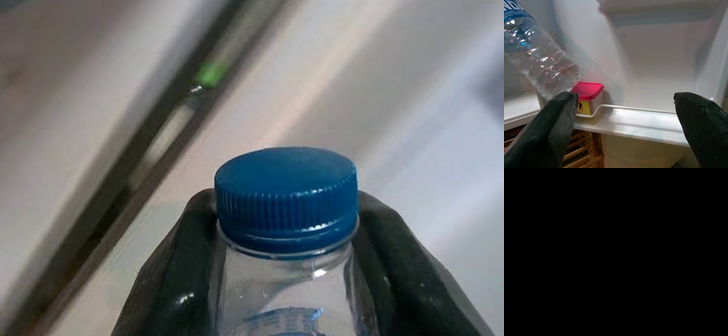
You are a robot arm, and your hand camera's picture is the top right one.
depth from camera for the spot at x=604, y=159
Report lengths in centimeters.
50.0 cm.

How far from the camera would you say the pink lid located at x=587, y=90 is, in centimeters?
25.1 cm.

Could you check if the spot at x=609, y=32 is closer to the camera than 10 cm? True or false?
False.

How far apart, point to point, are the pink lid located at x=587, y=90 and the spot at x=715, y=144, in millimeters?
213 mm.

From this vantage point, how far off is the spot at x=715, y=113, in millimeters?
66 mm.

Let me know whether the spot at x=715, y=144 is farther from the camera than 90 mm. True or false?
False.

